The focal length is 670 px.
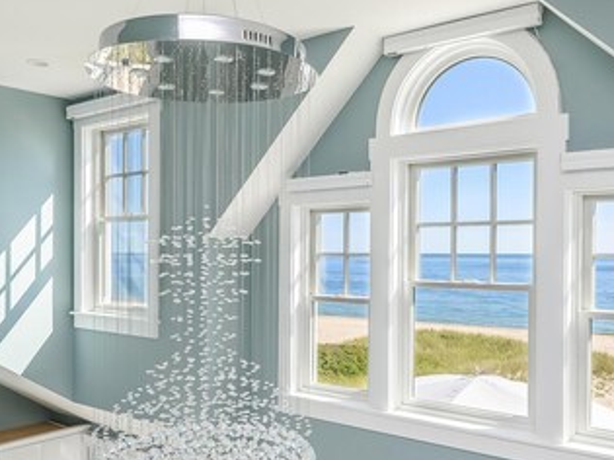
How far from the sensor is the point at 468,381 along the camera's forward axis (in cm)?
347

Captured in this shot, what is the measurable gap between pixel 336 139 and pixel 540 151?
4.00 feet

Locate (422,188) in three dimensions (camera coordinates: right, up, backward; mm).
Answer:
(618, 221, -3635)

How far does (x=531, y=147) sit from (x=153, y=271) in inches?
102

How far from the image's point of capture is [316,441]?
3836mm

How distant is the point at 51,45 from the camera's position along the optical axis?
12.7 ft

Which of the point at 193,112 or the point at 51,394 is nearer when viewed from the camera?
the point at 193,112

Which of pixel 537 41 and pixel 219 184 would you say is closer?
pixel 537 41

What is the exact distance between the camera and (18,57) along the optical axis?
4.12 meters

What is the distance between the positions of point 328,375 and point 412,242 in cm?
97

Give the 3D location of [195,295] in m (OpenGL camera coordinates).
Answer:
(-0.70, -0.42, -4.26)

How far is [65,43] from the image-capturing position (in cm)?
382

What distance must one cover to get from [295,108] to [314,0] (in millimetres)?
651

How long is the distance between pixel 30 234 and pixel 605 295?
154 inches

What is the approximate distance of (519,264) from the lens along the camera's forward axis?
129 inches

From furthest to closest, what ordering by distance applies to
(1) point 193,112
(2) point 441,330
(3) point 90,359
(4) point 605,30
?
(3) point 90,359, (1) point 193,112, (2) point 441,330, (4) point 605,30

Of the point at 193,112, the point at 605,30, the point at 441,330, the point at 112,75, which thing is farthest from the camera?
the point at 193,112

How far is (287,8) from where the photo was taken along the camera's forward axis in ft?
10.7

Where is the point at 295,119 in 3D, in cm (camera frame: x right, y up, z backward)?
(-6, 60, -373)

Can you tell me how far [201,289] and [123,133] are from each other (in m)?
1.43

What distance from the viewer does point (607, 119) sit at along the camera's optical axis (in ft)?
9.65

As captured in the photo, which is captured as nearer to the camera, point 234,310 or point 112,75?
point 112,75

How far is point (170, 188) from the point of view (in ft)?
14.6
